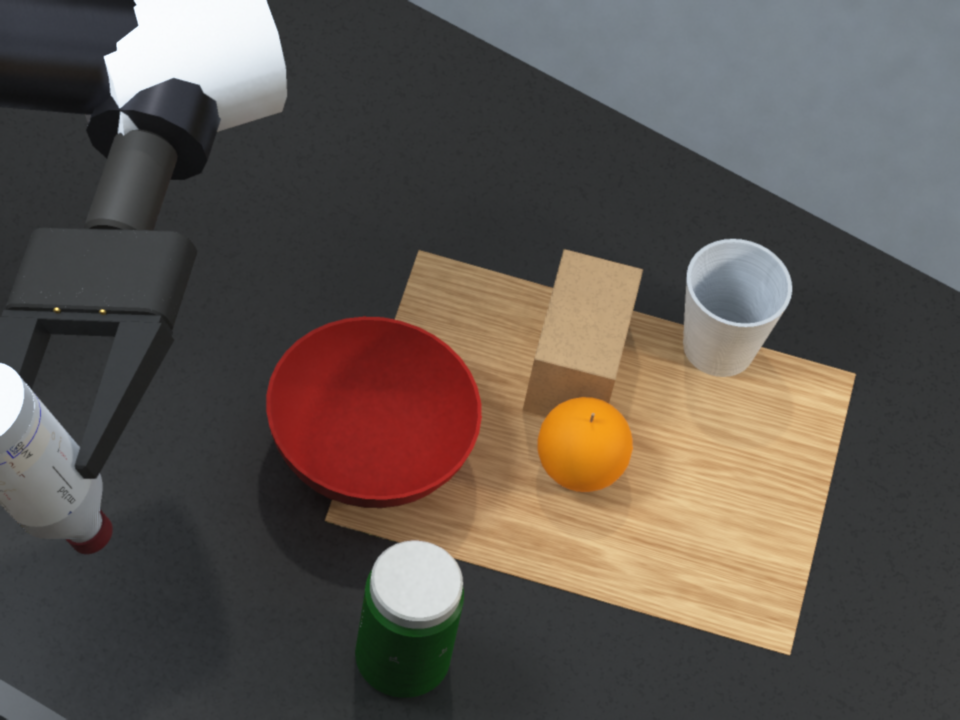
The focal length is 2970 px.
<question>Tell me if pixel [640, 589] is nearer to the camera than 3 feet. (yes/no)</question>
<answer>No.</answer>
<question>For this image, determine the depth of the bowl at [373, 411]. Answer in feet. Number only.</question>
<answer>7.6</answer>
<question>Measure the straight-line distance from the box at [582, 332] to the jar at [409, 619]. Answer in feet. Number only.</question>
<answer>1.0</answer>
<question>Could you work out the distance between the bowl at [373, 411] and the bottle at [45, 473] (feet)? Number only.</question>
<answer>1.7</answer>
<question>How far does the bottle at [45, 473] lie from the point of view of this shot (feet)? Number only.</question>
<answer>6.0</answer>
<question>which is nearer, the jar at [409, 619] or pixel [277, 9]</question>
<answer>jar at [409, 619]</answer>
